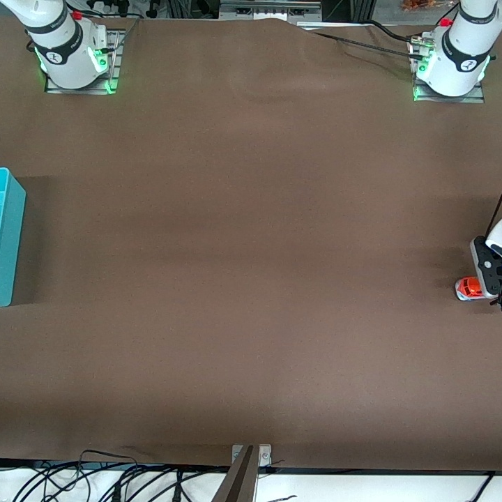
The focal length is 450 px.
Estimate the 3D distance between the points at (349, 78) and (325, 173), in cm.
29.8
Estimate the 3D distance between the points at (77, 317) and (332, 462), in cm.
65.1
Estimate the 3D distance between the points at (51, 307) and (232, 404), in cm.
47.8
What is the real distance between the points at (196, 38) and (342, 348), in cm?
94.7
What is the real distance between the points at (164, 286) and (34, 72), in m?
0.73
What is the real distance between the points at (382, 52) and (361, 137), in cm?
28.7
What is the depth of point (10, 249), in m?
1.08
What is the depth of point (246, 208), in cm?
114.1
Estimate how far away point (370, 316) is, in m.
1.06
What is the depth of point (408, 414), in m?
0.99
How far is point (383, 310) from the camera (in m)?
1.06
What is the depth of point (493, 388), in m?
1.00
